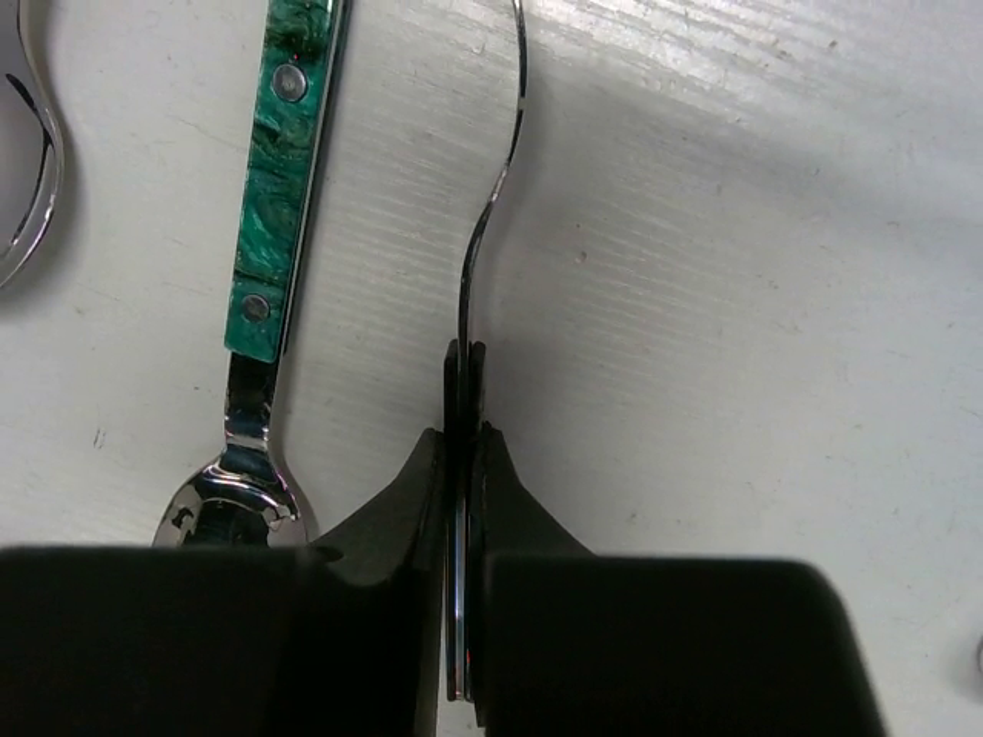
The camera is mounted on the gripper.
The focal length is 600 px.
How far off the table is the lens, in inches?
The camera is at 5.1 inches.
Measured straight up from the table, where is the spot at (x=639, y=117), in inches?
It's 0.0 inches up.
